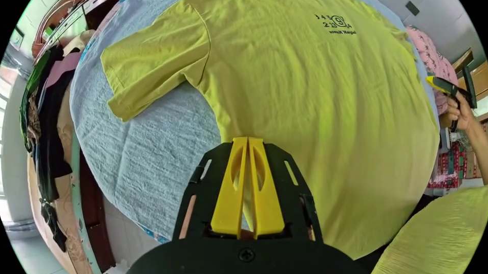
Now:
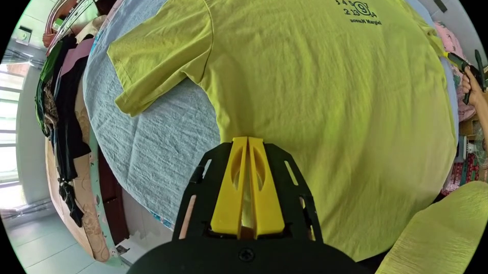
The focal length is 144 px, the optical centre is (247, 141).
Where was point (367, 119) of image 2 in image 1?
[354, 114]
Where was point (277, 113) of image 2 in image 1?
[274, 112]
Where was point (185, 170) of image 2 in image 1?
[182, 177]
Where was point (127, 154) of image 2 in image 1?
[115, 163]
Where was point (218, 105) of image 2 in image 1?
[218, 105]
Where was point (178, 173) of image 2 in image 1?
[174, 180]
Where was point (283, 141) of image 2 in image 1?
[282, 139]
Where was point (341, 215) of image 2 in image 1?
[346, 207]
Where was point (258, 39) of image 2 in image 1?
[251, 48]
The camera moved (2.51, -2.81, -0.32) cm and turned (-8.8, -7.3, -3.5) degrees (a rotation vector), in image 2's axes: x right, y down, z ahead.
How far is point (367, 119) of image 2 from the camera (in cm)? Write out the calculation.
In image 1: (354, 114)
Lens distortion: too large to triangulate
Depth ≈ 16.5 cm
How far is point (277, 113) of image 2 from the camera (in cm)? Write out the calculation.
In image 1: (274, 112)
Lens distortion: small
With the camera's turn undone = (274, 112) rotated by (8.8, 7.3, 3.5) degrees = (298, 89)
Disparity in y = 89 - 113 = -24 px
Pixels from centre = 89 - 141 = -52 px
Depth = (focal length * move down - pixels from centre * move ahead) / disparity = (144 * (-2.81) - (-52) * (-0.32)) / (-24) = (-404.64 - 16.64) / (-24) = -421.28 / (-24) = 17.6 cm
